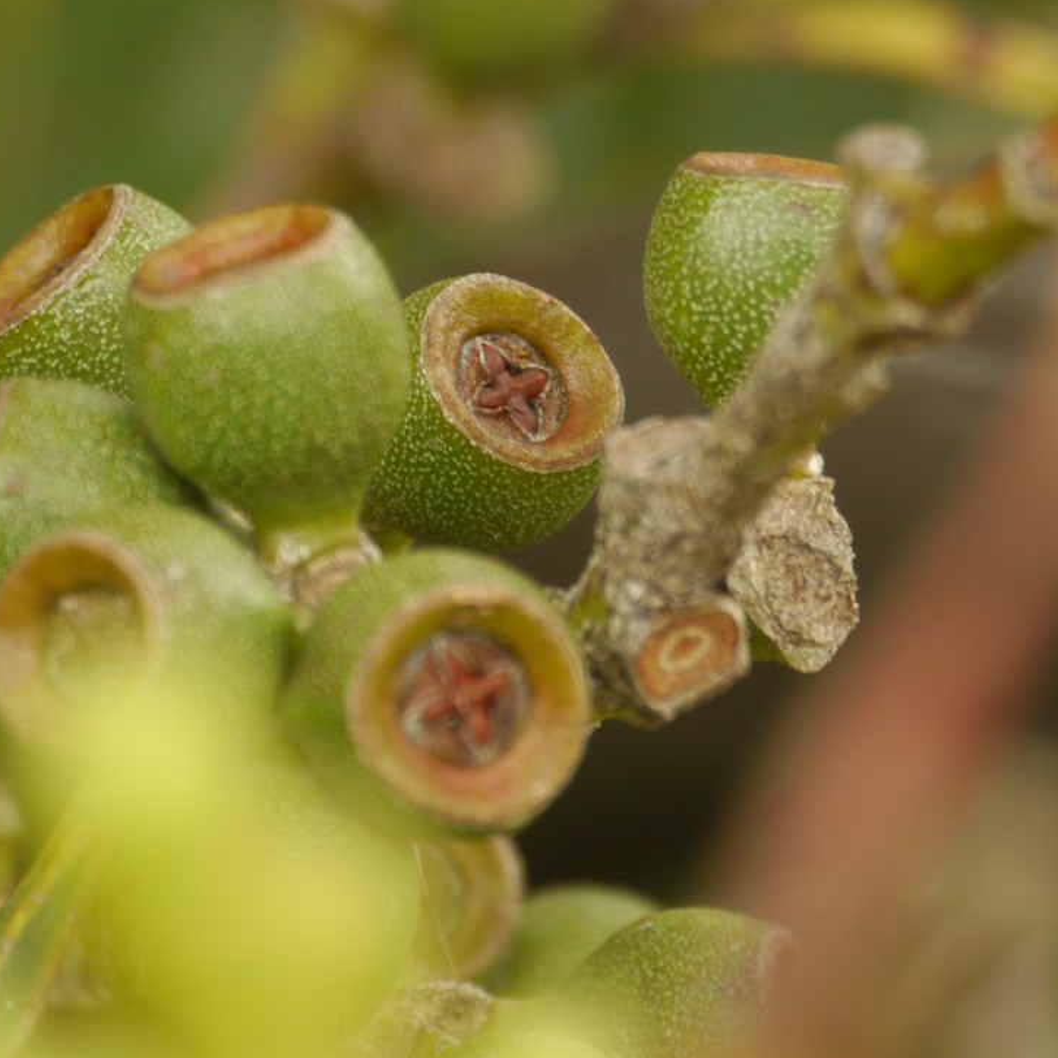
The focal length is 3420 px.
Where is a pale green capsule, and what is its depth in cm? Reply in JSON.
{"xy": [272, 369], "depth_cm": 12.0}
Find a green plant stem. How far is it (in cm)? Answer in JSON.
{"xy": [817, 376], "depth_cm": 10.8}
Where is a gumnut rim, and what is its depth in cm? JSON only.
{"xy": [461, 670], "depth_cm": 11.5}
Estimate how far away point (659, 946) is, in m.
0.124
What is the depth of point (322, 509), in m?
0.125
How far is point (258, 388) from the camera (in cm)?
12.0
